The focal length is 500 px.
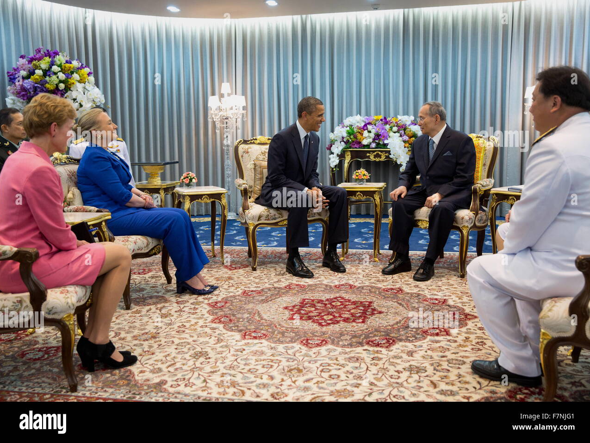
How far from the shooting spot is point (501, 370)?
241cm

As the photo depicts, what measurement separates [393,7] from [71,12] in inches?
204

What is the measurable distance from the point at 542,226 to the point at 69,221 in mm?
2488

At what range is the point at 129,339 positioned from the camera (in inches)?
122

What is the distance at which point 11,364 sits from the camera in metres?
2.74

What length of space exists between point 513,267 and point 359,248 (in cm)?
364

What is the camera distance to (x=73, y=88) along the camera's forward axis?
231 inches

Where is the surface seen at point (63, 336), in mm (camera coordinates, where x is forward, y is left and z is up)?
(2378, 1107, -549)

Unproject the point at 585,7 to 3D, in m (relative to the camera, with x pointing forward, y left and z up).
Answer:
(7.48, -4.38, 3.22)

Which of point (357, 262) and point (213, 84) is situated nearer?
point (357, 262)

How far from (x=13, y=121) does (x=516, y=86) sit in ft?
23.2

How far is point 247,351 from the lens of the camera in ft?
9.42

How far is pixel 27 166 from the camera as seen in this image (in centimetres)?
230

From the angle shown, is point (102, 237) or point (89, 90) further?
point (89, 90)

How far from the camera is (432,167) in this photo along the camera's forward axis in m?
4.76

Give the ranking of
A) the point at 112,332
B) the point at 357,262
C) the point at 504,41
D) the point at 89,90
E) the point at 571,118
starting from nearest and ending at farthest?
1. the point at 571,118
2. the point at 112,332
3. the point at 357,262
4. the point at 89,90
5. the point at 504,41

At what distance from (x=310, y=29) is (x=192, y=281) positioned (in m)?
5.94

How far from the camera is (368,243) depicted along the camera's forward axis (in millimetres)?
6117

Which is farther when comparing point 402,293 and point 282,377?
point 402,293

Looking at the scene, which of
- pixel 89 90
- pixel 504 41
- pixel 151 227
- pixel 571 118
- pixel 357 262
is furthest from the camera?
pixel 504 41

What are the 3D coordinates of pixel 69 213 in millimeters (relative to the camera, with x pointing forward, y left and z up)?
(3323, 1506, 54)

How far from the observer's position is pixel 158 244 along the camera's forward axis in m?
4.00

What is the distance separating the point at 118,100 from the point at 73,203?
17.9 ft
